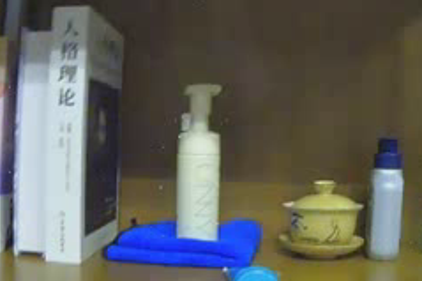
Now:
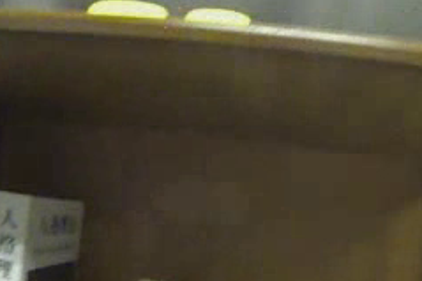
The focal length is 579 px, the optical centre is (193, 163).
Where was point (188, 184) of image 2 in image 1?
[215, 18]
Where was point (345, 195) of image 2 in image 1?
[355, 19]
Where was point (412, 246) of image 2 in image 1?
[421, 61]
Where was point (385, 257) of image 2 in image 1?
[399, 71]
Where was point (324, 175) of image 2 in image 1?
[334, 3]
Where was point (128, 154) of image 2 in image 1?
out of view
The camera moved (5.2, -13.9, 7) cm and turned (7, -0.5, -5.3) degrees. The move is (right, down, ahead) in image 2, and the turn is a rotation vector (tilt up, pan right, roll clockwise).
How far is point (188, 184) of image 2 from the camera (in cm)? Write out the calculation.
Match in image 1: (215, 18)
Lens distortion: too large to triangulate
Estimated depth ≈ 62.9 cm
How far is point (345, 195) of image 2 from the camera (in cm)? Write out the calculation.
Match in image 1: (355, 19)
Lens distortion: too large to triangulate
Estimated depth ≈ 61.4 cm
